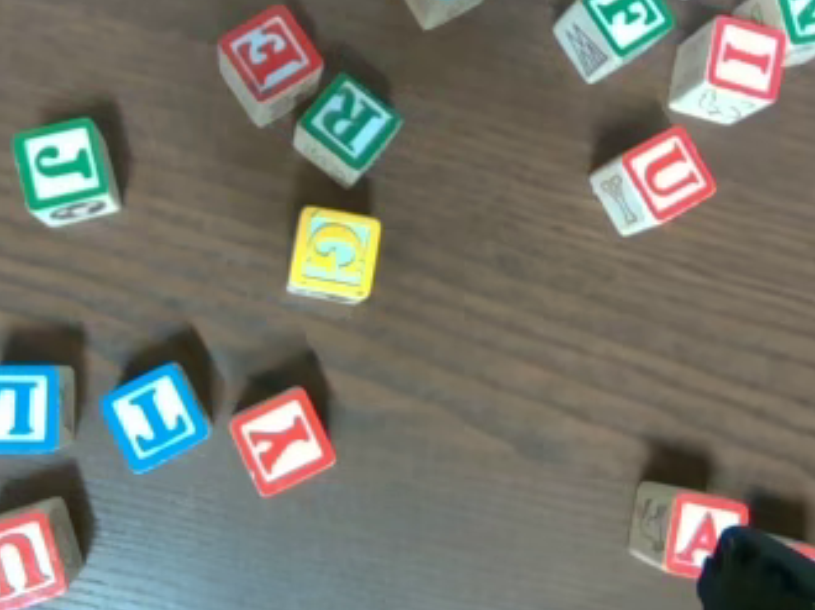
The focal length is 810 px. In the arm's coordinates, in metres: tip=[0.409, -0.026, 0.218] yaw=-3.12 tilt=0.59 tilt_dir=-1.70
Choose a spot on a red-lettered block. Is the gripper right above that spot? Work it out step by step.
Red-lettered block: at (282, 438)
Where the gripper would land: (253, 453)
Offset right in the image ≈ 0.010 m
Offset up in the image ≈ 0.006 m
Image right, in the arm's axes = (cos(yaw), sin(yaw)) = (cos(-3.12), sin(-3.12)) = (-1.000, -0.022)
Image up, in the arm's axes = (-sin(yaw), cos(yaw)) = (0.022, -1.000)
Move = offset right × image right + offset up × image up = 0.010 × (-1.000, -0.022) + 0.006 × (0.022, -1.000) = (-0.010, -0.006) m
Target = tip + move = (0.409, -0.026) + (-0.010, -0.006) = (0.399, -0.032) m
Distance to move = √((-0.010)² + (-0.006)²) = 0.012 m
Lined up (within 0.02 m)? 0.012 < 0.02, so yes
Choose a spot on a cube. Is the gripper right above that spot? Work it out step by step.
Cube: at (616, 20)
Where the gripper would land: (253, 453)
Offset right in the image ≈ 0.137 m
Offset up in the image ≈ 0.166 m
Image right, in the arm's axes = (cos(yaw), sin(yaw)) = (cos(-3.12), sin(-3.12)) = (-1.000, -0.022)
Image up, in the arm's axes = (-sin(yaw), cos(yaw)) = (0.022, -1.000)
Move = offset right × image right + offset up × image up = 0.137 × (-1.000, -0.022) + 0.166 × (0.022, -1.000) = (-0.133, -0.169) m
Target = tip + move = (0.409, -0.026) + (-0.133, -0.169) = (0.276, -0.195) m
Distance to move = √((-0.133)² + (-0.169)²) = 0.215 m
Lined up (within 0.02 m)? 0.215 ≥ 0.02, so no
